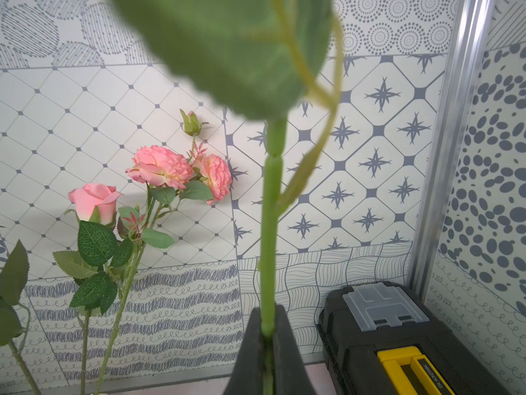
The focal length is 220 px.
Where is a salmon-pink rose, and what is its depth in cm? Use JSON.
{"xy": [160, 168], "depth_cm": 26.6}
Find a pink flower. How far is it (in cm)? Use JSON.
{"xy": [215, 170], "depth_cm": 31.4}
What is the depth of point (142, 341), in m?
0.492
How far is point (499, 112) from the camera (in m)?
0.328
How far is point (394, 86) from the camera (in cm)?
38.1
